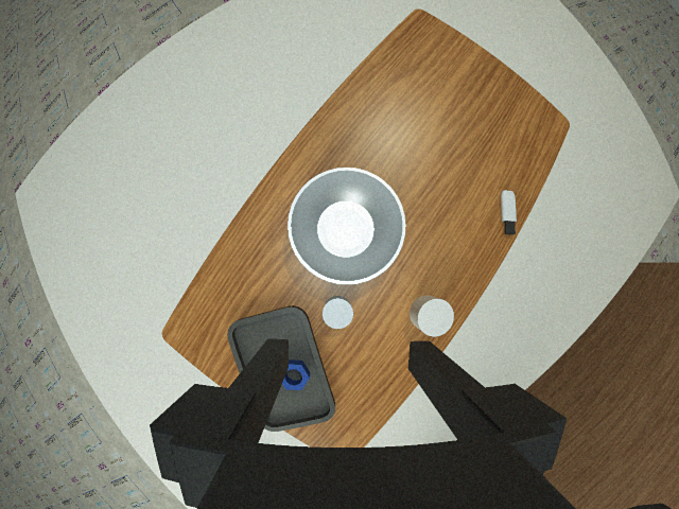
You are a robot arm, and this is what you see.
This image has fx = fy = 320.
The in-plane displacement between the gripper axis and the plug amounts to 21 centimetres right and 11 centimetres up.
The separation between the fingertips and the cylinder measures 19 centimetres.
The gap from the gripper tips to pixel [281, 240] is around 23 centimetres.
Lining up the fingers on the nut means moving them 5 centimetres left and 10 centimetres down.
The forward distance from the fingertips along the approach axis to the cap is 18 centimetres.
